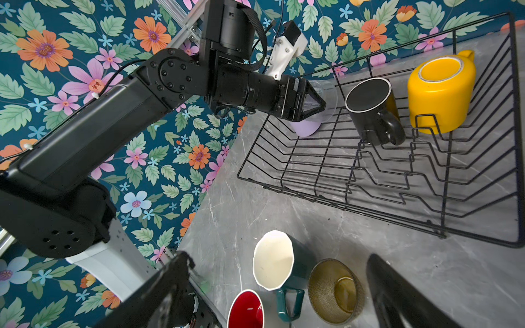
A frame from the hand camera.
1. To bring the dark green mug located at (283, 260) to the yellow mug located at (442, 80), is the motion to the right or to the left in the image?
Right.
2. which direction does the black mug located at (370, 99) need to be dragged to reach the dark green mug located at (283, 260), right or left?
Left.
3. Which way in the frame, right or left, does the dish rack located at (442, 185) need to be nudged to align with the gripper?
Left.
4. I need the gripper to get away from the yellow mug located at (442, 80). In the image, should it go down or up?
Down.
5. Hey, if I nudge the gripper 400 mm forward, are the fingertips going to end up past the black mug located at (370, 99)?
Yes.
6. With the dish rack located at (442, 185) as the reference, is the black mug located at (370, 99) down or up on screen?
Up.
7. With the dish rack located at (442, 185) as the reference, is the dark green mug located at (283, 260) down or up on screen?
Down.
